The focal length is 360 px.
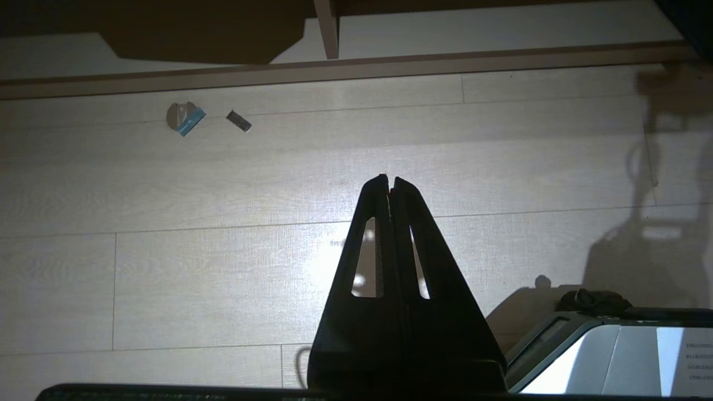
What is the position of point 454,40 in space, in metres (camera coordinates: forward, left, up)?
(0.571, -0.152, 0.257)

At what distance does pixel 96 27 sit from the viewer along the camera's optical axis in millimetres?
590

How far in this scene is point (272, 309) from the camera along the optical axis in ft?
1.988

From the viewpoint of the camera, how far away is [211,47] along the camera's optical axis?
1.905 ft

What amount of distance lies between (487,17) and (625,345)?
19.30 inches

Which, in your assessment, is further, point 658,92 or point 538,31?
point 658,92

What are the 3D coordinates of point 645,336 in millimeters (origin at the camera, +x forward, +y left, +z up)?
(349, -279, -129)

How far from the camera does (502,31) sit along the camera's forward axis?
1.871 ft

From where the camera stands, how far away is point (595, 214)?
2.002ft

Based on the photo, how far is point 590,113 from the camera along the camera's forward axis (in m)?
0.630

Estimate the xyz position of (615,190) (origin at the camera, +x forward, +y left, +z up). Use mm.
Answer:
(614, -440, 22)

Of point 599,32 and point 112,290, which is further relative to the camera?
point 112,290

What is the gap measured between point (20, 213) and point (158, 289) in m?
0.290

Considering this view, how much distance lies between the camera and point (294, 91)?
2.128ft

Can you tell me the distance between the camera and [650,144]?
621 mm

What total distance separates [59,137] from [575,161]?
3.008ft

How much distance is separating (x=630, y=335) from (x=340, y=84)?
0.542 meters

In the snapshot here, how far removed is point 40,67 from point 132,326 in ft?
1.480

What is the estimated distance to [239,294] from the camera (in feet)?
2.004

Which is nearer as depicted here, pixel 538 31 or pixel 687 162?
pixel 538 31

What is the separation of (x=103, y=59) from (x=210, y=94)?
166 millimetres
